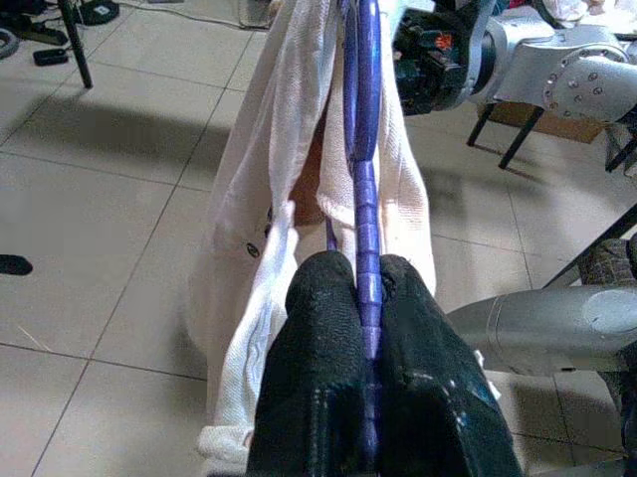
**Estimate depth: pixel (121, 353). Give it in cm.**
87.9 centimeters

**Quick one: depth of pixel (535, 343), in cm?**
45.5 centimeters

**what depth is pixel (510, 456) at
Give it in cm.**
5.8 centimeters

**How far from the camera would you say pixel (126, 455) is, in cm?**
78.1 centimeters

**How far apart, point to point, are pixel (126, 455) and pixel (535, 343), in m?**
0.758 meters

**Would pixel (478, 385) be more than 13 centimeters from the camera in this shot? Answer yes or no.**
no

